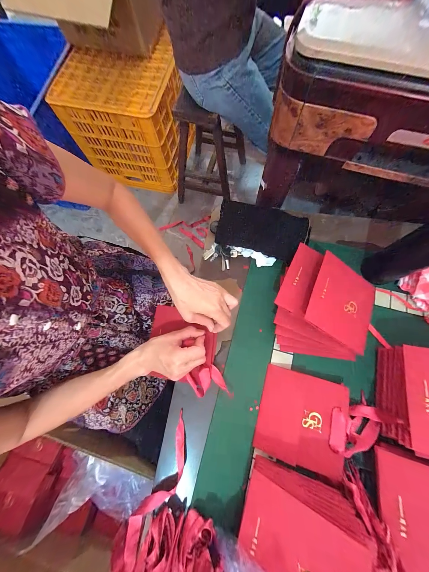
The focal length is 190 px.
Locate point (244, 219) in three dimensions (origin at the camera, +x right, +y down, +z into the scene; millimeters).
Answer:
(66, -146, 425)

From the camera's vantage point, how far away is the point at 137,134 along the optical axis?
0.805m

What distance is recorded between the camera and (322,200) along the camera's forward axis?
17.14 inches

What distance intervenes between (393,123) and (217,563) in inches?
25.08

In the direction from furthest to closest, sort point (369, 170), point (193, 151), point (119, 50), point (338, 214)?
1. point (193, 151)
2. point (119, 50)
3. point (338, 214)
4. point (369, 170)

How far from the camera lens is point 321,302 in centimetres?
33.2

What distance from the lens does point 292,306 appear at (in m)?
0.351

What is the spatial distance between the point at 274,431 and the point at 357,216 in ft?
1.591

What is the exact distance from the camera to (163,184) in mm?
1044

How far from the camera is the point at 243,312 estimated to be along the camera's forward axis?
1.395ft

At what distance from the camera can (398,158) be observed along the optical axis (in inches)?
11.51

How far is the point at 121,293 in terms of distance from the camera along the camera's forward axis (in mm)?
423

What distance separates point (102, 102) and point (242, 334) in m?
0.991

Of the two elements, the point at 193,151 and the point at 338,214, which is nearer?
the point at 338,214

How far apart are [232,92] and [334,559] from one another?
97.1 cm

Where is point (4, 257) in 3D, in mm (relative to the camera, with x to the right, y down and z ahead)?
(-224, -31, 207)

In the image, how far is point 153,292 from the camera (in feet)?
1.517

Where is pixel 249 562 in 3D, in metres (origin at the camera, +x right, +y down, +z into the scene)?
(0.044, 0.356, 0.249)

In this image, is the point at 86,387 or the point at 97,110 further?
the point at 97,110

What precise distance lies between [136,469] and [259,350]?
0.366m

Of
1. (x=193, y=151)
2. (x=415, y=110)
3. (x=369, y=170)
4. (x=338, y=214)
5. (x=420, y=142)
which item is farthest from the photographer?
(x=193, y=151)

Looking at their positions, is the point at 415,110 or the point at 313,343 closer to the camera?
the point at 415,110

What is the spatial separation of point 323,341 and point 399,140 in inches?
12.42
